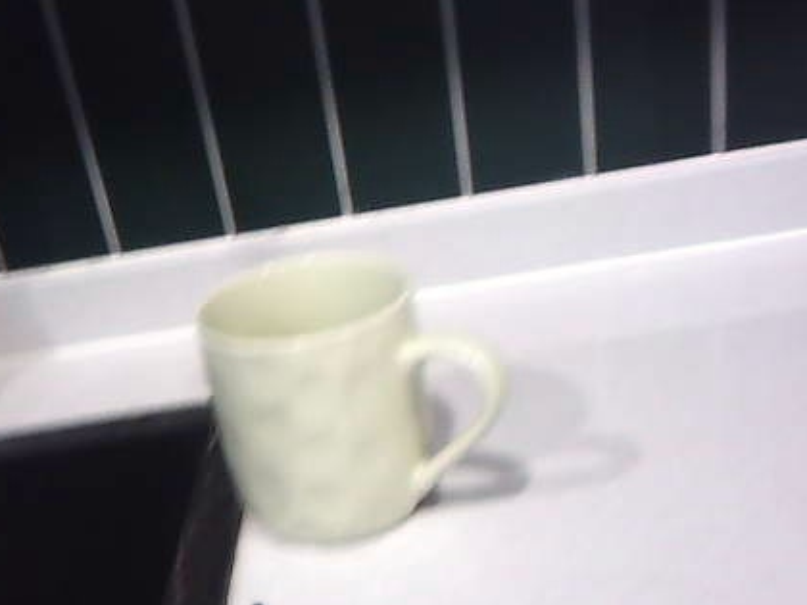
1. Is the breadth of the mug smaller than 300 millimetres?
Yes
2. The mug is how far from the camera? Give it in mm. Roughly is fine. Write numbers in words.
Three hundred sixteen millimetres
